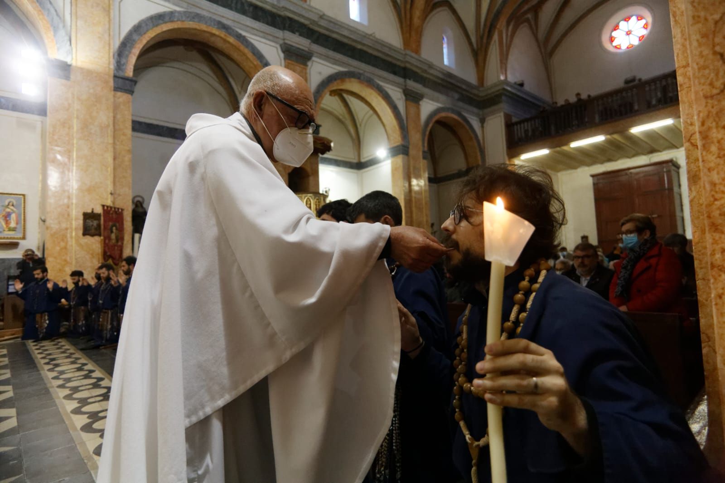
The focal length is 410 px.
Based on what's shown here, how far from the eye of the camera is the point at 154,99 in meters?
12.3

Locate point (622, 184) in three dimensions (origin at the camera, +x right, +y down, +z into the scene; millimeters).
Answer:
(8380, -1831, 13281)

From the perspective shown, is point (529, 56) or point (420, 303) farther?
point (529, 56)

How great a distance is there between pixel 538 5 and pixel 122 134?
16.1 metres

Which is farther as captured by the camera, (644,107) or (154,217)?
(644,107)

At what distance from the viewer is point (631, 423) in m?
0.83

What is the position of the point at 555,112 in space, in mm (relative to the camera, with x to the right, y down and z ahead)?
(6368, -4258, 13625)

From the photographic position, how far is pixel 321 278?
1.22m

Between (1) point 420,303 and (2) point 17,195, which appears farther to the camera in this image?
(2) point 17,195

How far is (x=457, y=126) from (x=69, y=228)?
39.6 ft

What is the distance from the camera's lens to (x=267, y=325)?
1.29 metres

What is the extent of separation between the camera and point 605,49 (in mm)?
16547

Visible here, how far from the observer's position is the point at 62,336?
341 inches

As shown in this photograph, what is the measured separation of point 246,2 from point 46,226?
6.32 meters

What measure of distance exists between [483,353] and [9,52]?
13.5 m

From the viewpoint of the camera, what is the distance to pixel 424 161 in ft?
42.5

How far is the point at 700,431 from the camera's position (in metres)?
2.05

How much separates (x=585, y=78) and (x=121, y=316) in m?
18.7

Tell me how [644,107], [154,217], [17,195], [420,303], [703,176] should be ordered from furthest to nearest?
[644,107] > [17,195] > [420,303] > [154,217] > [703,176]

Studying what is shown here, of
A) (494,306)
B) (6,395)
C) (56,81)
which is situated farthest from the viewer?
(56,81)

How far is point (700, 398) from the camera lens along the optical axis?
9.70ft

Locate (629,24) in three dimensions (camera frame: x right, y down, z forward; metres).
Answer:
(10.34, -8.42, 15.99)

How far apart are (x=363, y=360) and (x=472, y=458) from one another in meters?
0.42
